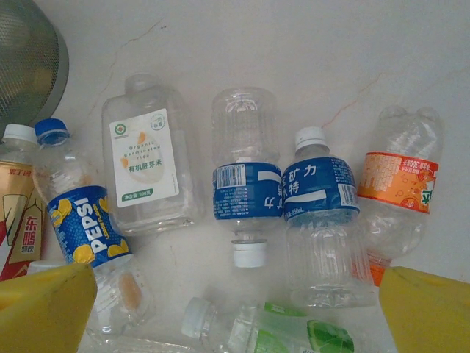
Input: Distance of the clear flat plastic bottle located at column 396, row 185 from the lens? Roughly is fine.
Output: 23 cm
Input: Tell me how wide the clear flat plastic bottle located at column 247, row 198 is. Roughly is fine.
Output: 6 cm
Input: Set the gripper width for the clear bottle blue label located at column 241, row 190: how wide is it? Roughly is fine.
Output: 6 cm
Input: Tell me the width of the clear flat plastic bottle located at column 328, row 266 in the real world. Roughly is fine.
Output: 6 cm
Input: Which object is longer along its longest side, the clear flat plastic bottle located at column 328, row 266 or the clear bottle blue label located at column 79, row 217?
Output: the clear flat plastic bottle
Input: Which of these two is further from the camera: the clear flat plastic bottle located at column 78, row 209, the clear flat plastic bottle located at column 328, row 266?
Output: the clear flat plastic bottle located at column 78, row 209
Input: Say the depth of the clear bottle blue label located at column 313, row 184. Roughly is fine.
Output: 24 cm
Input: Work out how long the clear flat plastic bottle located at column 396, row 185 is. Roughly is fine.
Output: 15 cm
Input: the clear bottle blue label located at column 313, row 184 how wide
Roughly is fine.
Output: 6 cm
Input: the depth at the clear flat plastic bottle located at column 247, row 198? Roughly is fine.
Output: 24 cm
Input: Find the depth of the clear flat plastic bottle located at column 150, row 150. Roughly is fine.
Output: 27 cm
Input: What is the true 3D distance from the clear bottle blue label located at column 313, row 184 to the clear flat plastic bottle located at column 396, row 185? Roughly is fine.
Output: 7 cm
